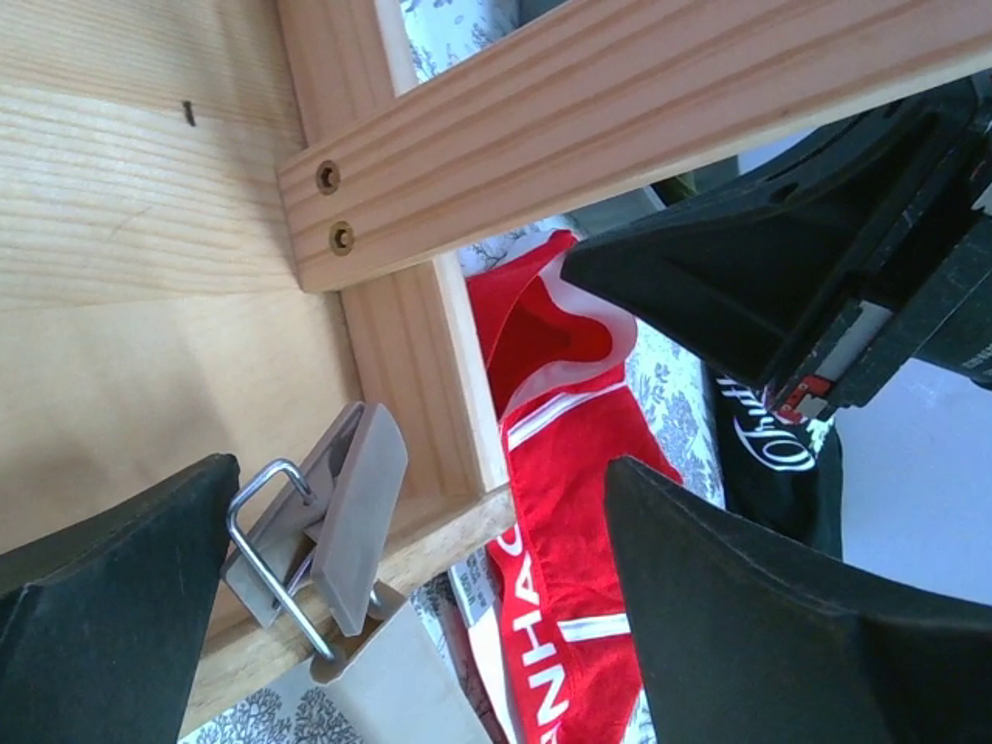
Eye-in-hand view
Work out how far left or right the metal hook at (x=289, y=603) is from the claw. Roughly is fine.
I'd say 3 cm left.
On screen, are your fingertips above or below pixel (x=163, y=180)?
In the image, the fingertips are below pixel (x=163, y=180).
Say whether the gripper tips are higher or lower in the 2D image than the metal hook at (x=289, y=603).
The gripper tips are higher in the 2D image.
